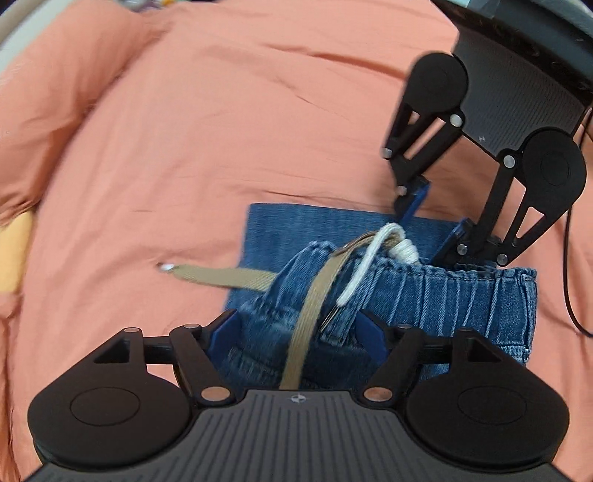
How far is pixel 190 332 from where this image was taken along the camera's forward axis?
0.311 ft

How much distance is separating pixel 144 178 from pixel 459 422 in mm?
410

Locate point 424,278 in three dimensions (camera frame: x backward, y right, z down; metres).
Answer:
(-0.153, 0.070, 0.014)

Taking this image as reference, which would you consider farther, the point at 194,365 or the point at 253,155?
the point at 253,155

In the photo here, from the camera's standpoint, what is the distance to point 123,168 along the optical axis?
352mm

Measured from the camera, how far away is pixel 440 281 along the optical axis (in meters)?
0.15

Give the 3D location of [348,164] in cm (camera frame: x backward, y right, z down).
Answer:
(-25.4, 4.0, -8.7)

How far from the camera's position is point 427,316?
0.15 m

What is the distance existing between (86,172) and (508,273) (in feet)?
2.03

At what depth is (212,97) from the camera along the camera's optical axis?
1.146ft

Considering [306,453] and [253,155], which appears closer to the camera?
[306,453]

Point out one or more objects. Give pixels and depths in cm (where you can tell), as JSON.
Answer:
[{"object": "orange sheet", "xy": [185, 129], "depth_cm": 33.9}, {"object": "tan belt", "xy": [310, 307]}, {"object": "white cord", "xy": [364, 267]}]

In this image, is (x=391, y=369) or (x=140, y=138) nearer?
(x=391, y=369)

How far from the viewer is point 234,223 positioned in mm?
264

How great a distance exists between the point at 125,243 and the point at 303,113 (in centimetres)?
27.2

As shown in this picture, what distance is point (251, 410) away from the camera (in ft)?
0.18

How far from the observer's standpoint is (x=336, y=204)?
0.797 feet

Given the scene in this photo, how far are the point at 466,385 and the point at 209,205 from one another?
280mm
